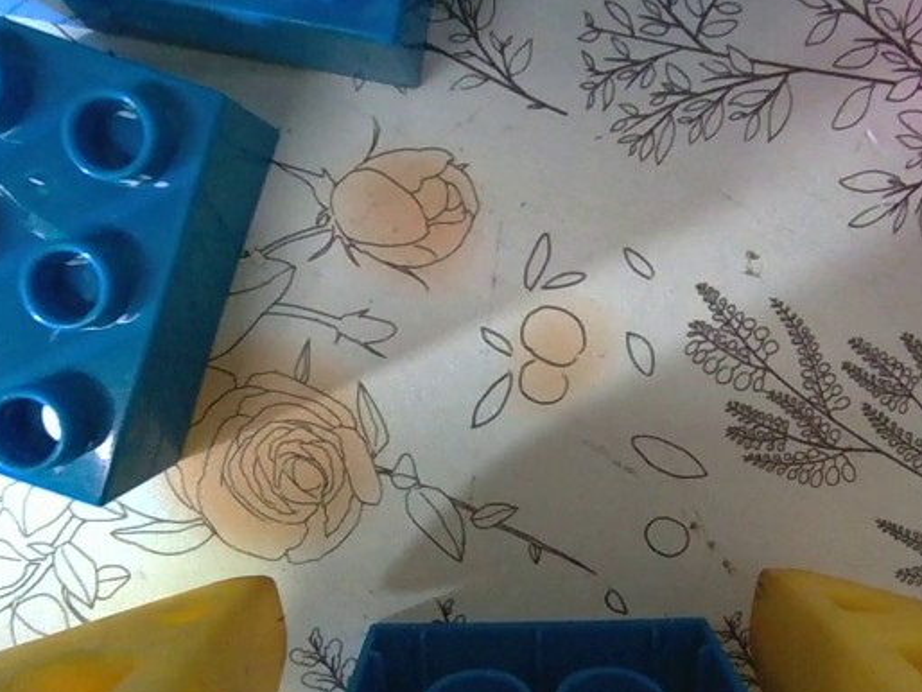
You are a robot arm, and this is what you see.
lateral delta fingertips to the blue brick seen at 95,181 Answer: From here, 44 mm left.
